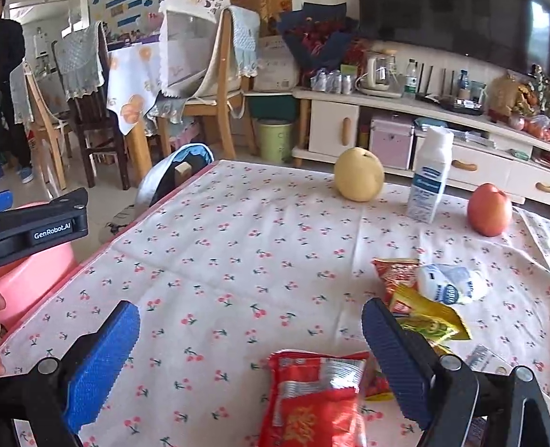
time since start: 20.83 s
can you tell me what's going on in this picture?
a gripper is held over a surface with a floral cloth that has fruit, a white bottle and shiny packets on it, with chairs and a long cabinet in the room behind.

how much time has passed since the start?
20.83 s

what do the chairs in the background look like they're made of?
they look like they're made of wood.

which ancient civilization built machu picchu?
machu picchu was built by the inca.

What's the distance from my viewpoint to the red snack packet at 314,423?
15.1 centimeters.

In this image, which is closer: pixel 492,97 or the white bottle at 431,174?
It looks like the white bottle at 431,174 is nearer.

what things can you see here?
fruit, packets, bottles, chairs, a cabinet

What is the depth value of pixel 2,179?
I'd estimate 193.9 centimeters.

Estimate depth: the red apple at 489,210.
The red apple at 489,210 sits about 34.6 centimeters away.

